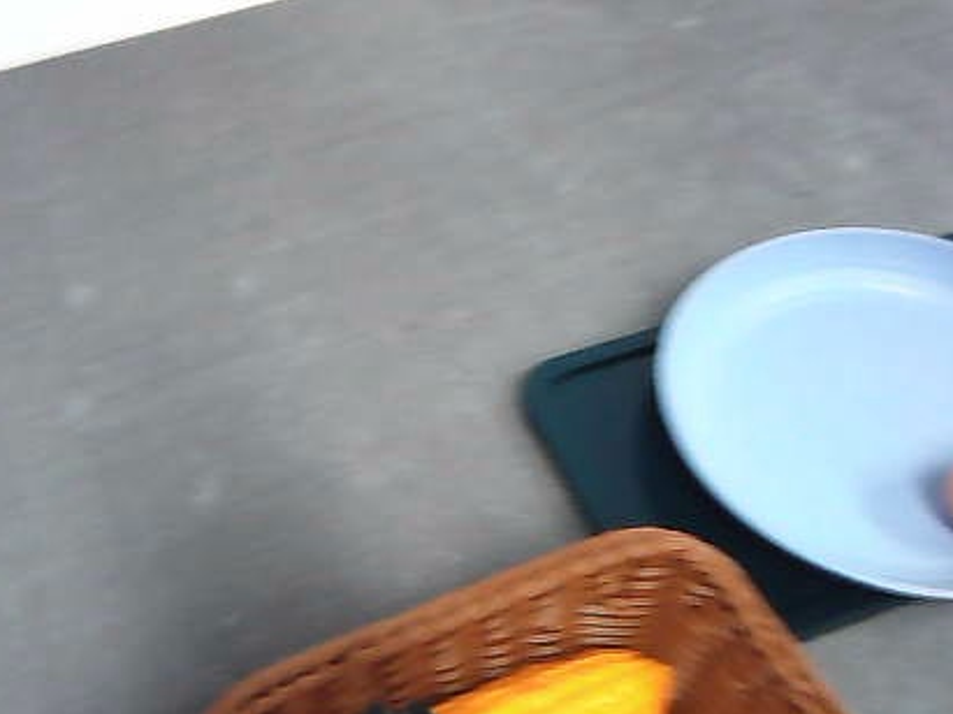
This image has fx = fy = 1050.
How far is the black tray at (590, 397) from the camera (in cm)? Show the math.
Physical span ~ 16.8 cm
Opposite edges: (555, 357), (813, 633)
Span in pixels = sqrt((813 - 555)**2 + (633 - 357)**2) = 378 px
Depth = focal length * physical span / span in pixels = 1050 * 16.8 / 378 = 46.7 cm
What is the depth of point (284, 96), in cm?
63.1
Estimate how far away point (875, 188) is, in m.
0.577
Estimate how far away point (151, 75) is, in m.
0.643
